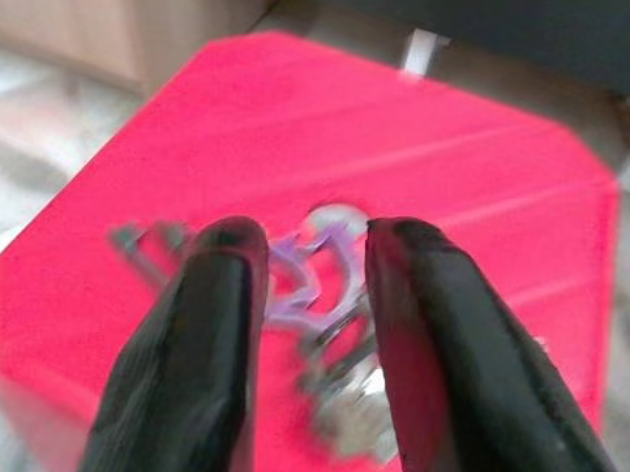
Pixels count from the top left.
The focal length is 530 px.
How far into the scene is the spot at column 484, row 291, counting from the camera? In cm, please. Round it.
7 cm.
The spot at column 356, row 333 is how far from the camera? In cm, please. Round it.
It's about 20 cm away.
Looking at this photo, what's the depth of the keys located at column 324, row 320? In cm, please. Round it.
20 cm or so.
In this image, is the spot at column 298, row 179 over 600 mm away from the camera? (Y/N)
N
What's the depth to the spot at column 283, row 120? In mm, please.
Somewhere near 286 mm.
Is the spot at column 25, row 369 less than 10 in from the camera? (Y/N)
Y
